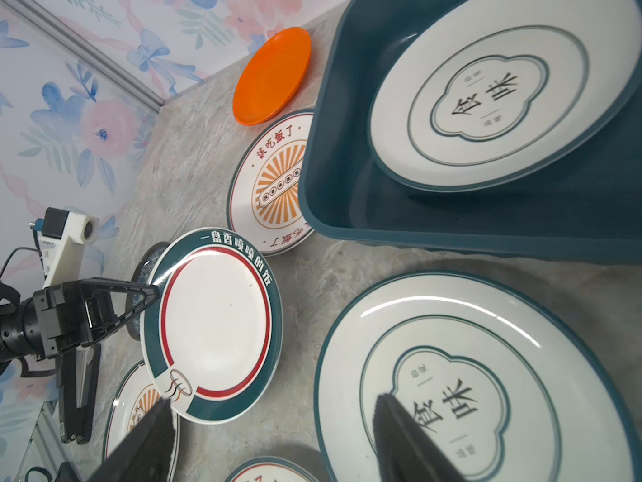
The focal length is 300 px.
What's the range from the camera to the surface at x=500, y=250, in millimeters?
Roughly 177 mm
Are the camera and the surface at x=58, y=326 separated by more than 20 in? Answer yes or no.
No
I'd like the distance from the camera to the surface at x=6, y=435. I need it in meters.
Roughly 0.531 m
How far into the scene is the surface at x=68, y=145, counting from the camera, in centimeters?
Roughly 61.6 cm
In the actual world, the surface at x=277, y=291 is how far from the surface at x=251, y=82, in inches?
Roughly 14.5 in
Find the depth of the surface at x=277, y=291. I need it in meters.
Roughly 0.276 m
